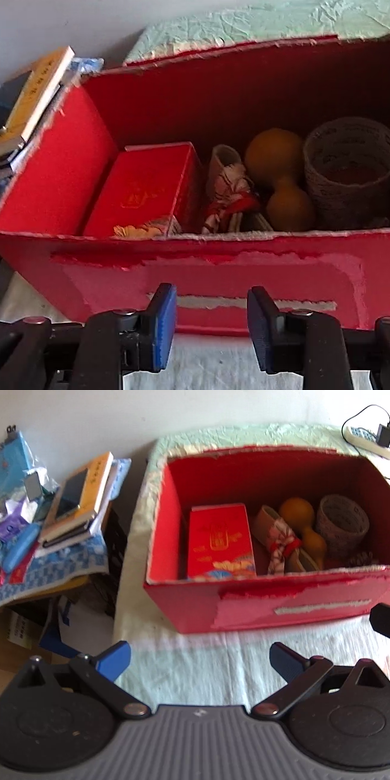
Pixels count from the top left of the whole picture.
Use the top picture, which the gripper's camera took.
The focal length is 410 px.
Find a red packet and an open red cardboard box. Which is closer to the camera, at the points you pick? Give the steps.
Red packet: pixel (140, 190), depth ≈ 31.6 cm
Open red cardboard box: pixel (228, 259), depth ≈ 18.2 cm
Compare the depths: 18.2 < 31.6
Answer: open red cardboard box
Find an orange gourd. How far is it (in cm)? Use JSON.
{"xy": [281, 176], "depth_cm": 29.7}
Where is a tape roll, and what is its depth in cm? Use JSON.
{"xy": [352, 162], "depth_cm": 32.1}
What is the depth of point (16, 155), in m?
0.466
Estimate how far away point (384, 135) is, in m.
0.284
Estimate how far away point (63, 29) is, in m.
0.653
